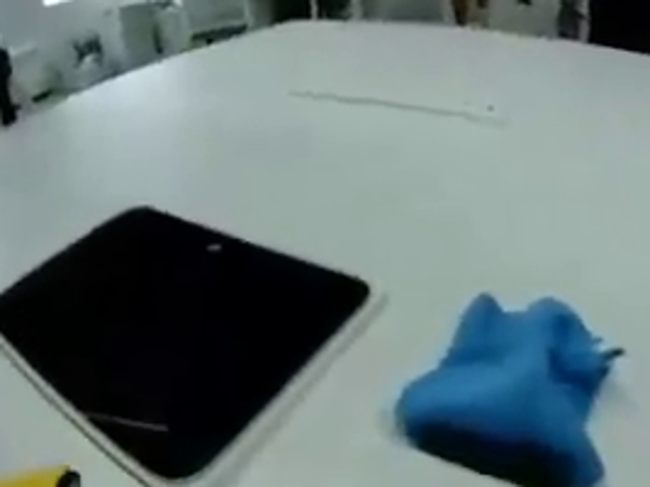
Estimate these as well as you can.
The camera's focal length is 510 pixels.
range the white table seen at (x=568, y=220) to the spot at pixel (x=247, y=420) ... 0.264 metres.
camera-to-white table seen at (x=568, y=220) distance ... 0.342 metres.
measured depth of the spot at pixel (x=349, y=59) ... 0.826 metres.
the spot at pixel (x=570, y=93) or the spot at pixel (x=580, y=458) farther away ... The spot at pixel (x=570, y=93).
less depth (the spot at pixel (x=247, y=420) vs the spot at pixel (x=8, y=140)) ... The spot at pixel (x=247, y=420).
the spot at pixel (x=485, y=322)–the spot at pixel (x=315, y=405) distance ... 0.090 metres.
